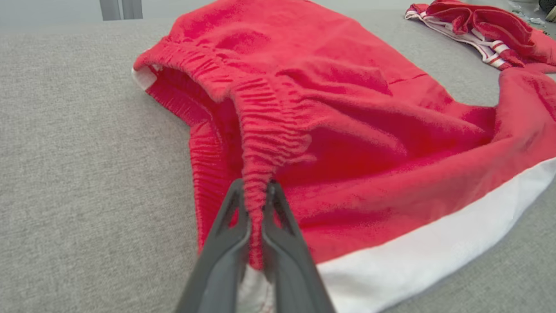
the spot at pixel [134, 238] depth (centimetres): 14
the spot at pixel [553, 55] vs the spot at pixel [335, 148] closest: spot at pixel [335, 148]
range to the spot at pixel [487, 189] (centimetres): 20
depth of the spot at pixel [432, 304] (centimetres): 16
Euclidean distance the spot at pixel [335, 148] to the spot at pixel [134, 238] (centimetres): 10
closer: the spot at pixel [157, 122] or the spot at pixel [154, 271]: spot at pixel [154, 271]
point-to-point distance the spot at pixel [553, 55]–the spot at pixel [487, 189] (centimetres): 35
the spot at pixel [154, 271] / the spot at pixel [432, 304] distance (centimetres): 13
